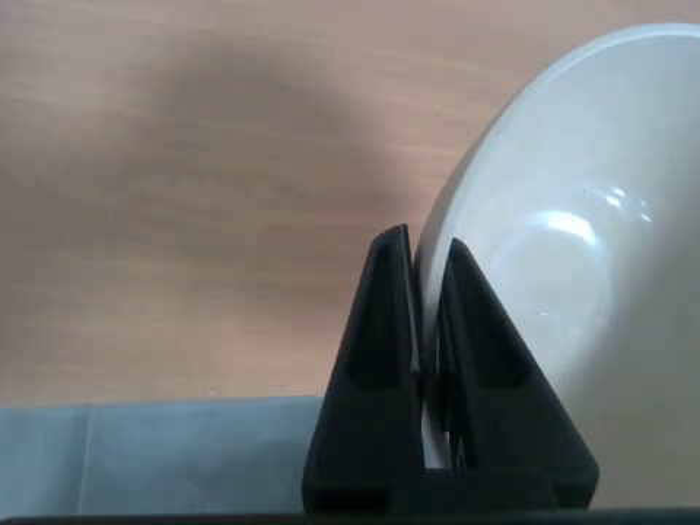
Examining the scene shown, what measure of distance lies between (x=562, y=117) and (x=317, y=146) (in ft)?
0.54

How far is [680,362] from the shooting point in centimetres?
15.0

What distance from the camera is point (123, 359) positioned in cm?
20.7

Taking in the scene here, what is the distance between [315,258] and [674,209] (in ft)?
0.53

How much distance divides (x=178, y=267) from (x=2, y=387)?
8.0 centimetres

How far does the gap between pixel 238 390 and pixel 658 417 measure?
0.541 ft

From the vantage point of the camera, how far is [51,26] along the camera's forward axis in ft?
0.83

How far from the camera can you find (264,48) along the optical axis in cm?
28.9

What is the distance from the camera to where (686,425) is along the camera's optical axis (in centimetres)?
14.3

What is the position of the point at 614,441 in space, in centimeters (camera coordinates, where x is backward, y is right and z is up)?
(-14.7, 8.6, -5.8)

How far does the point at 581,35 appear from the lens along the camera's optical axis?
38.6cm

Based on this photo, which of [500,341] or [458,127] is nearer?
[500,341]

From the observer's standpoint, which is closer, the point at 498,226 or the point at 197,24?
the point at 498,226

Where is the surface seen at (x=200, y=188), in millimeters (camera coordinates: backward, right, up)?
(-245, -75, 37)

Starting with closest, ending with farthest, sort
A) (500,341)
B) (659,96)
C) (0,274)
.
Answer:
(500,341) → (659,96) → (0,274)

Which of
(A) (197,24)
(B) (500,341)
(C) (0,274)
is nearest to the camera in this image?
(B) (500,341)

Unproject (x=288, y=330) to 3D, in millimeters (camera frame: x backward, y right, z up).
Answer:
(-231, -29, -33)

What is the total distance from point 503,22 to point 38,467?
0.78m

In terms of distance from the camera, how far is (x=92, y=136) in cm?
23.9

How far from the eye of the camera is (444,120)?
0.31 metres

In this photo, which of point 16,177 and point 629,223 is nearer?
point 629,223

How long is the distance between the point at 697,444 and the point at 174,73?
0.946 ft

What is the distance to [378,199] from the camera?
27.3 cm
